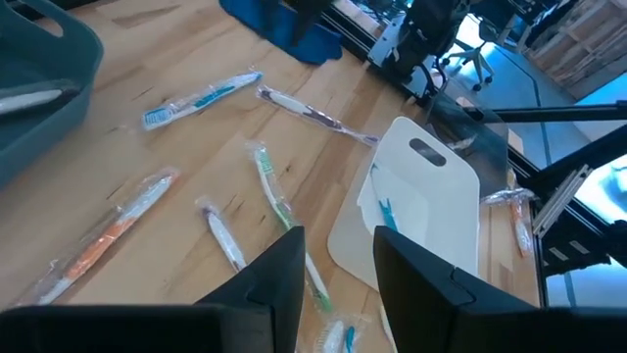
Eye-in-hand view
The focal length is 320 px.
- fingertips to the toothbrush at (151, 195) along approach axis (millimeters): 164
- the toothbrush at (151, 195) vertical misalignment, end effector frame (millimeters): down 55
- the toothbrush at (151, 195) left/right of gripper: left
